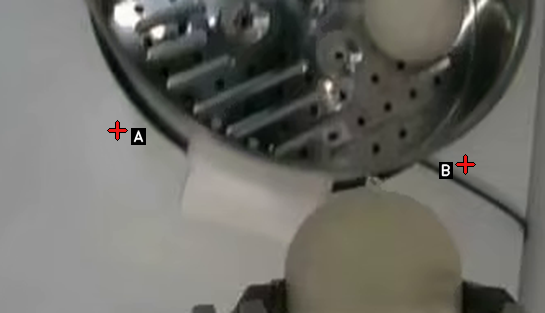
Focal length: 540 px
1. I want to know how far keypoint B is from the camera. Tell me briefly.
54.5 centimeters from the camera.
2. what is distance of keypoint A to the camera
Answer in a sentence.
I'd say 50.9 centimeters.
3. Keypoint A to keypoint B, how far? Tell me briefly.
Estimated: 34.6 centimeters.
